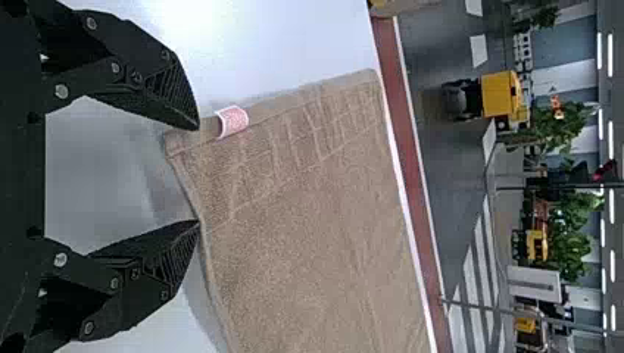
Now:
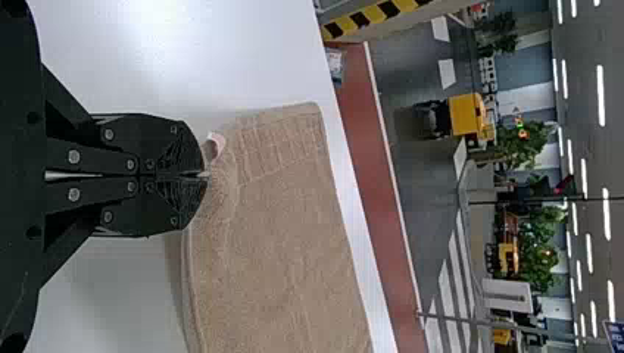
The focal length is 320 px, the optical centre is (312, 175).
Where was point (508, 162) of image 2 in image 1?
[541, 146]
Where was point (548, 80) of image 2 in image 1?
[590, 57]
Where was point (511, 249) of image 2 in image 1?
[540, 236]
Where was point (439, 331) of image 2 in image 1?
[462, 319]
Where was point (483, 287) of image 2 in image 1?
[508, 274]
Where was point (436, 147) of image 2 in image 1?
[465, 130]
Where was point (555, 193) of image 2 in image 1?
[594, 179]
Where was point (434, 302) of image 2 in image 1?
[458, 289]
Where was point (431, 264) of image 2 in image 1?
[456, 249]
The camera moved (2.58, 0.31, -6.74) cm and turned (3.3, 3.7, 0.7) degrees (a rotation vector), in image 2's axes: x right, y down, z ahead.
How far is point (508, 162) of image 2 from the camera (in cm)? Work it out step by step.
In image 1: (541, 146)
Lens distortion: small
With the camera's turn undone = (541, 146) rotated by (-3.3, -3.7, -0.7) degrees = (510, 163)
Shift in x = 510 - 508 = 2 px, too small to triangulate
Estimated depth: about 773.8 cm
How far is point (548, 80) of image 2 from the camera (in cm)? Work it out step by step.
In image 1: (590, 57)
Lens distortion: small
With the camera's turn undone = (590, 57) rotated by (-3.3, -3.7, -0.7) degrees = (550, 80)
Shift in x = 550 - 548 = 2 px, too small to triangulate
Estimated depth: about 1200.1 cm
